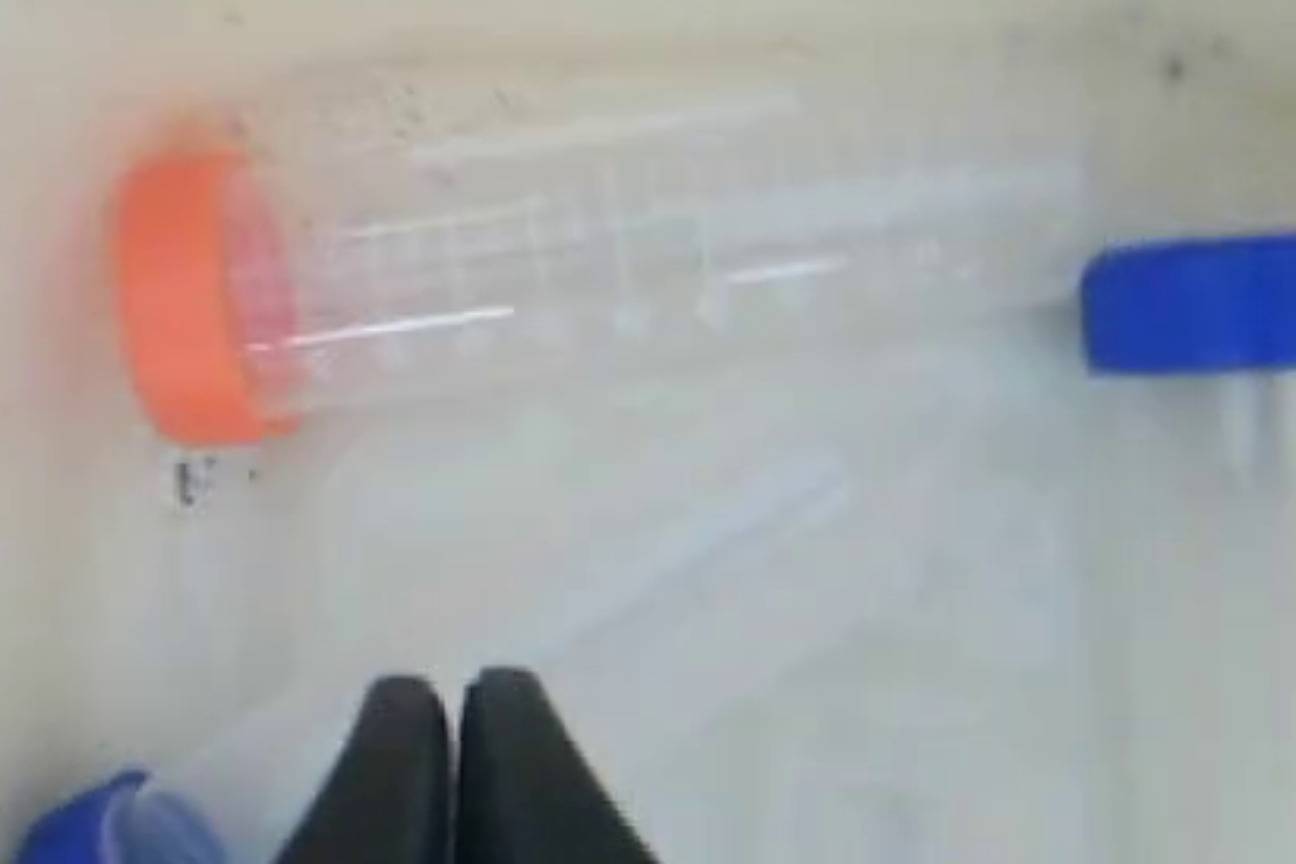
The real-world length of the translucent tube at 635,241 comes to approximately 10.7 cm.
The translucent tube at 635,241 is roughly 2.9 cm across.
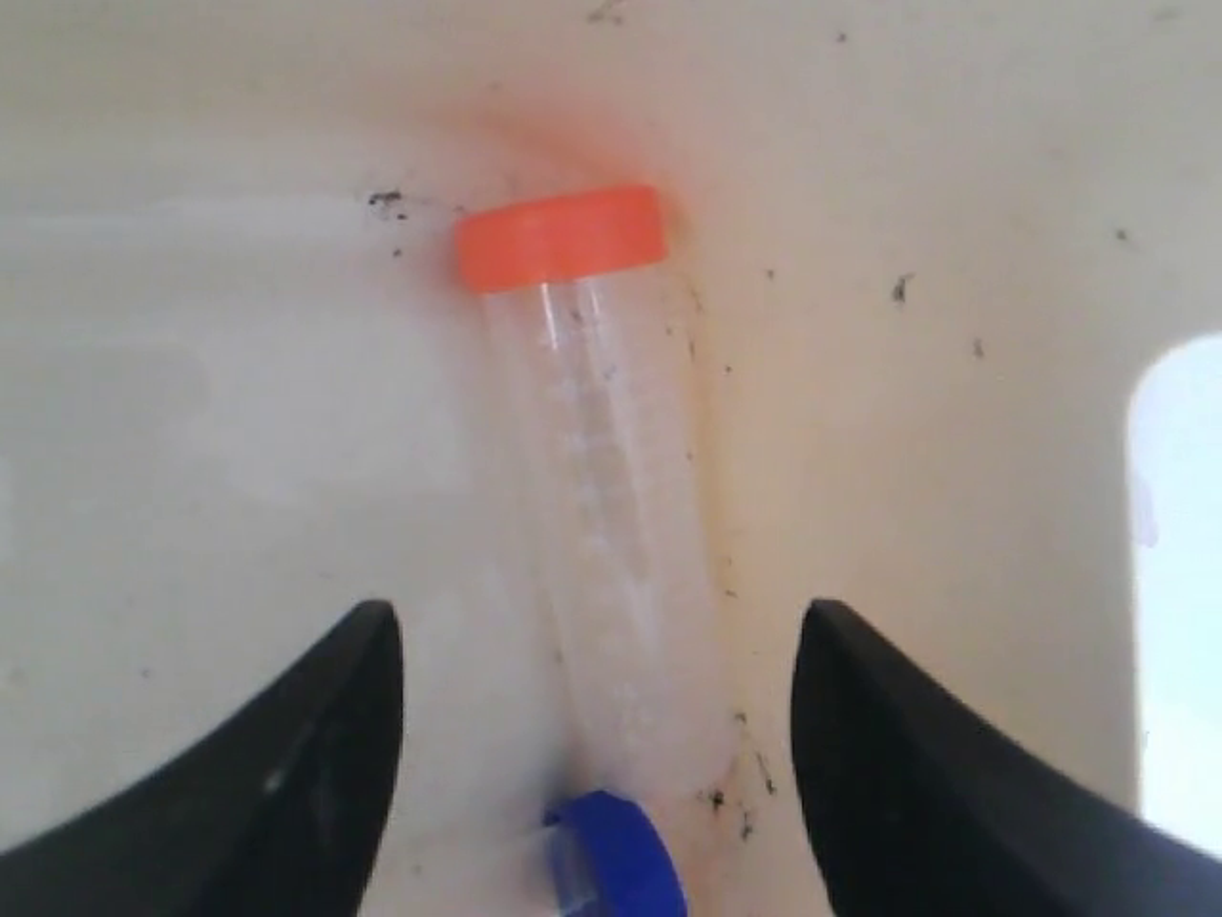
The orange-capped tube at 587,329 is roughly 3.1 cm across.
